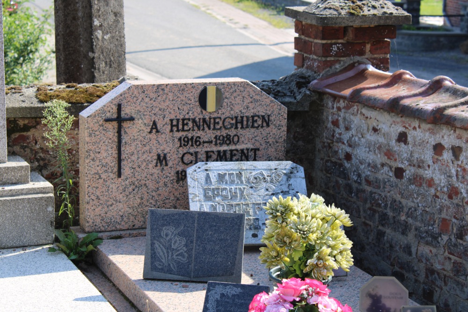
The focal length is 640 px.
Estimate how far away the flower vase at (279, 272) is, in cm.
353.5
